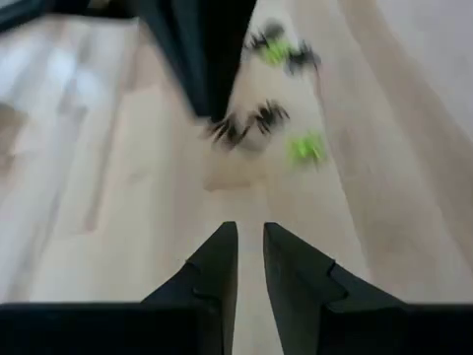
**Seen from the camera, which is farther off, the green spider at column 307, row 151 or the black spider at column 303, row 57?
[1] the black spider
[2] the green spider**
1

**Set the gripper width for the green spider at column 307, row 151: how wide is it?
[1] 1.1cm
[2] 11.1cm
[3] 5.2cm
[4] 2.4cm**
4

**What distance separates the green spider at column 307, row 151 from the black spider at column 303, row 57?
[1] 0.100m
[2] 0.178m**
1

